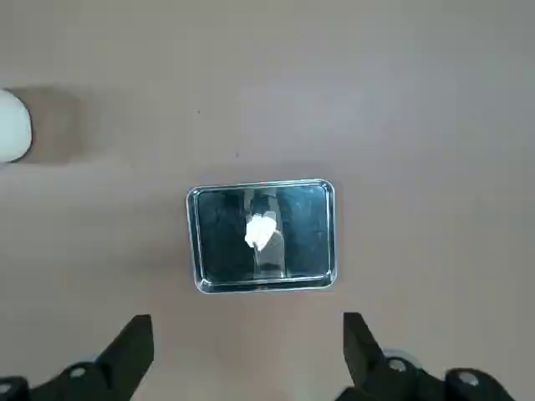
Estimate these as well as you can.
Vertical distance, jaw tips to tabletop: 440 millimeters.
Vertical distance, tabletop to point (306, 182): 0 millimeters.
